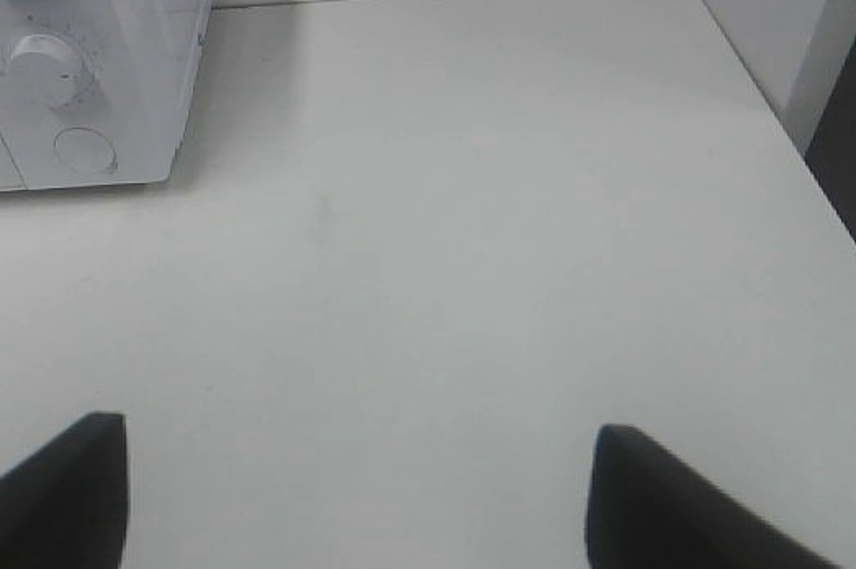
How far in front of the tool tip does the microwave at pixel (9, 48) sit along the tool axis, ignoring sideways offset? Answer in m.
0.373 m.

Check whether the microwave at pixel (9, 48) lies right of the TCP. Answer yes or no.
no

